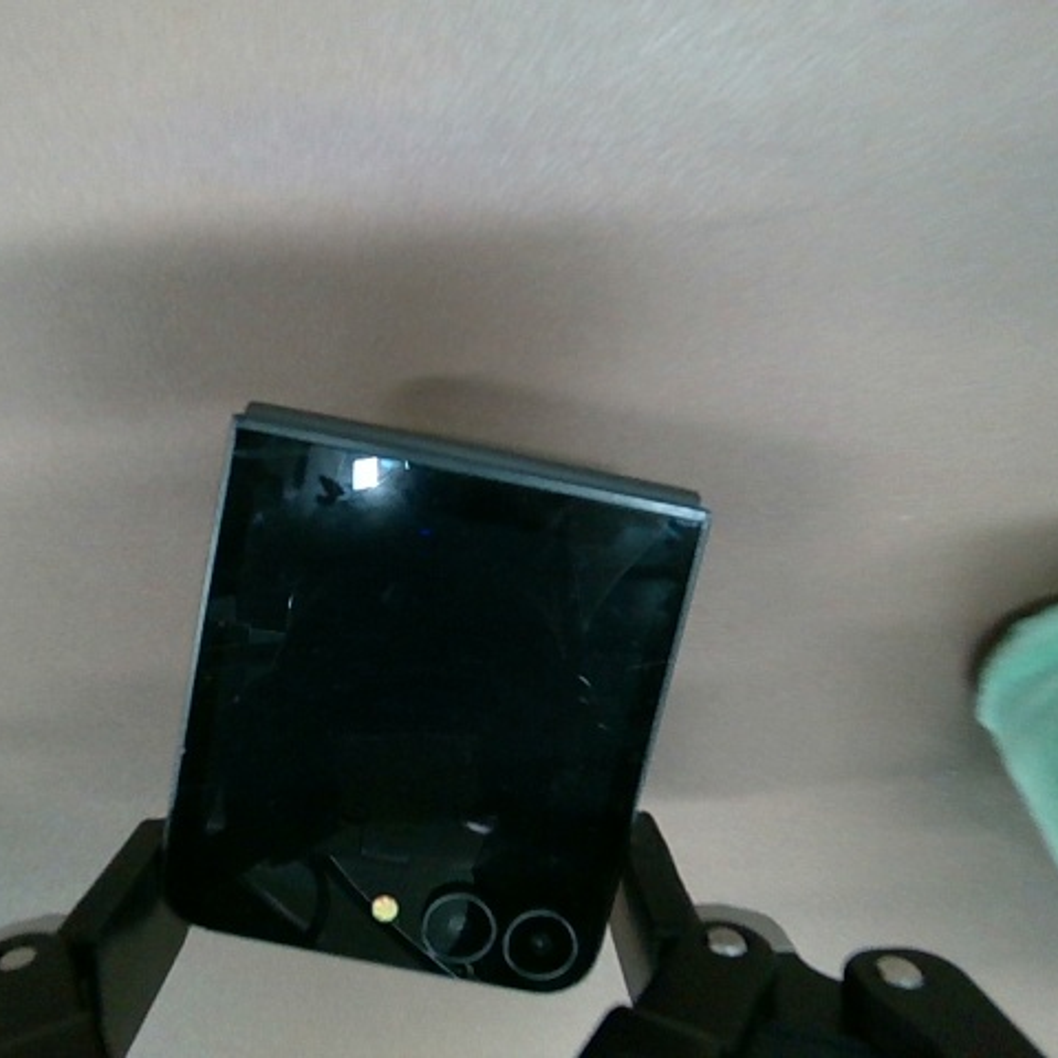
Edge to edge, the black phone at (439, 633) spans 71mm.
